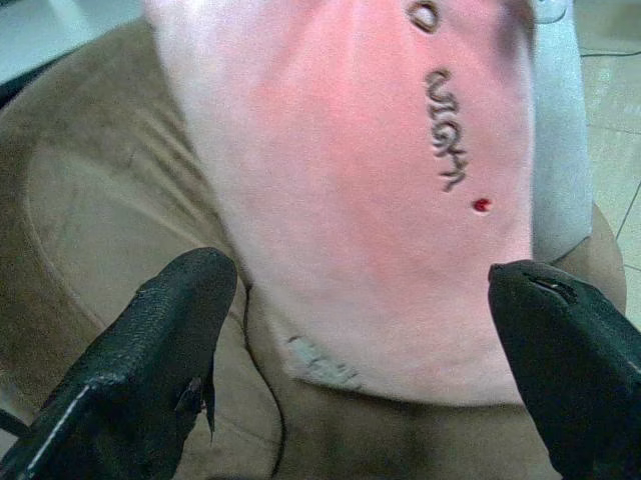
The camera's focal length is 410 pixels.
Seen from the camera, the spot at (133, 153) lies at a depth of 0.524m.
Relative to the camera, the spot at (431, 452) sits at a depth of 0.448m.
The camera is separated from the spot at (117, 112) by 0.526m.
